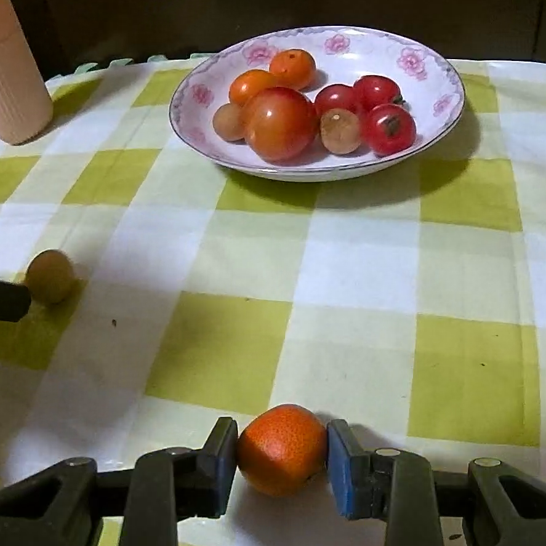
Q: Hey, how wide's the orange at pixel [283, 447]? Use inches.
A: 1.1 in
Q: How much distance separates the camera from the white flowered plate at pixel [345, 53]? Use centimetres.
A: 30.5 cm
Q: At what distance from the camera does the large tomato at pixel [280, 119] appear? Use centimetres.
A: 23.2 cm
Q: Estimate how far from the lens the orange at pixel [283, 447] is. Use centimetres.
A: 13.2 cm
